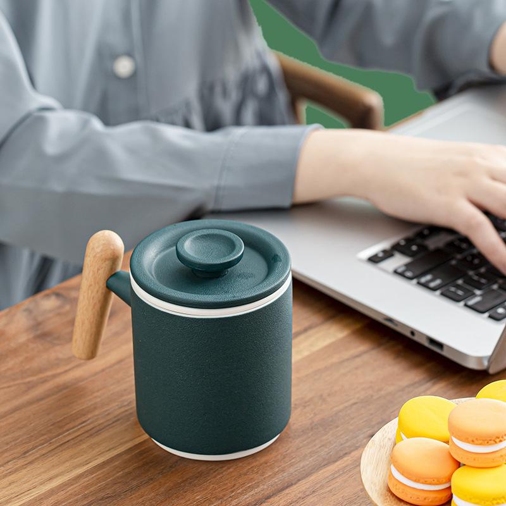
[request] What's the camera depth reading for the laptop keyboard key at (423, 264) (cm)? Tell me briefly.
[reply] Around 81.4 cm.
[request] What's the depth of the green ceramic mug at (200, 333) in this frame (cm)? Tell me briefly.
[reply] 61.2 cm from the camera.
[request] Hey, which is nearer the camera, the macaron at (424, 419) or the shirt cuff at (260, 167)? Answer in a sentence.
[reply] It looks like the macaron is nearer.
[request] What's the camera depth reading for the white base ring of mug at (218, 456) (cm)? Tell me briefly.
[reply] 66.2 cm.
